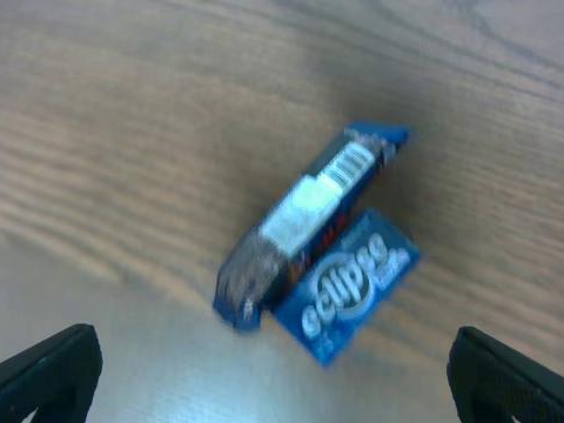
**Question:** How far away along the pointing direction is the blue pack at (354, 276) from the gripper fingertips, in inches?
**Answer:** Roughly 3.5 inches

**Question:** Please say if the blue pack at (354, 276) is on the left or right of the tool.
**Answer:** Right

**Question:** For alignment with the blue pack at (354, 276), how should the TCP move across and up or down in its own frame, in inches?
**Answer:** Right 1.6 inches; down 1.6 inches

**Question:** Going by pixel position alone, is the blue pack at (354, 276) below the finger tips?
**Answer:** No

